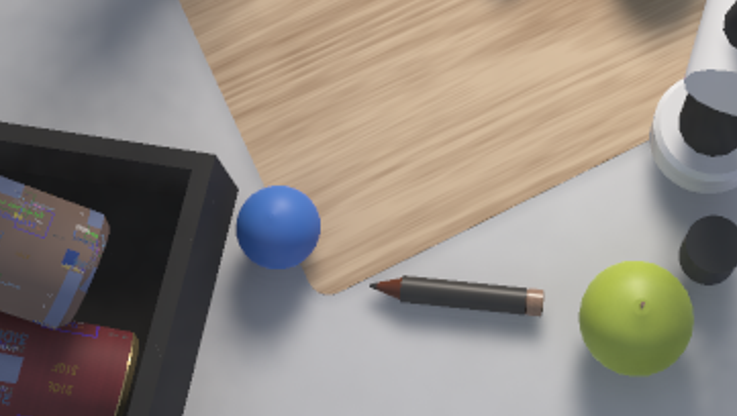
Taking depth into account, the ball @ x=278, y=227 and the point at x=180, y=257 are 2.5 inches apart.
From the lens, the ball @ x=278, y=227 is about 32.1 inches away.
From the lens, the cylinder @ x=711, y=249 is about 31.6 inches away.
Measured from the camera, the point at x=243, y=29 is 36.2 inches away.
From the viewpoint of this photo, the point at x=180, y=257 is 31.4 inches away.
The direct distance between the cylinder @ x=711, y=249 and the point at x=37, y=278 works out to 16.4 inches.
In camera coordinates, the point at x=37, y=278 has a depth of 29.5 inches.
